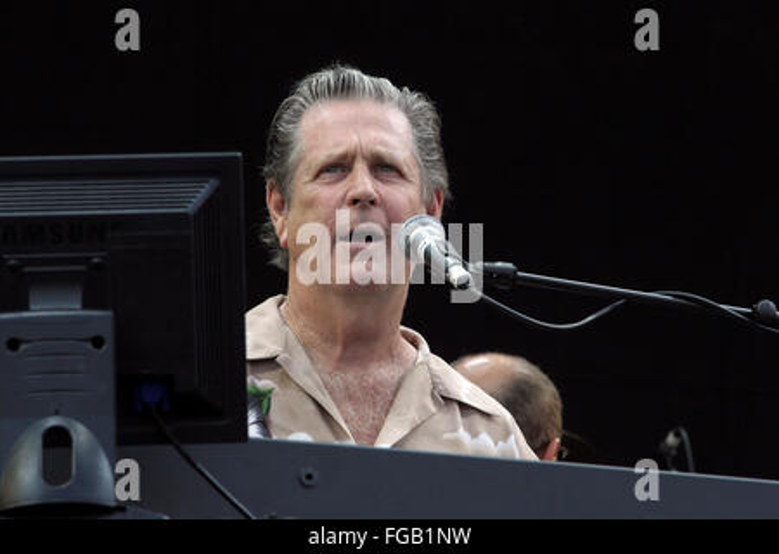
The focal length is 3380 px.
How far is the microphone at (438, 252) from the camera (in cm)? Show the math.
Edge pixels: (413, 216), (458, 289)
Real size parallel to the image plane ≈ 10.9 cm
Size in pixels = √((458 − 413)² + (289 − 216)²) = 86 px
Depth = focal length × real size ÷ size in pixels = 3380 × 10.9 ÷ 86 = 428.4 cm
